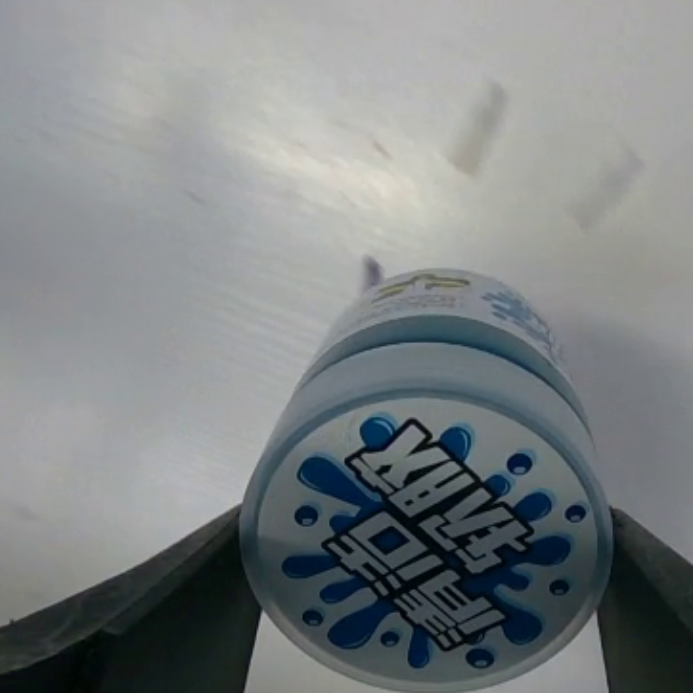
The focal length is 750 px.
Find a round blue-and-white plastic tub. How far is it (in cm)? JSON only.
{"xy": [425, 515], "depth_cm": 12.2}
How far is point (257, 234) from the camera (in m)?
0.302
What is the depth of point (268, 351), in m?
0.313
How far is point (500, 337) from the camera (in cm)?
13.7
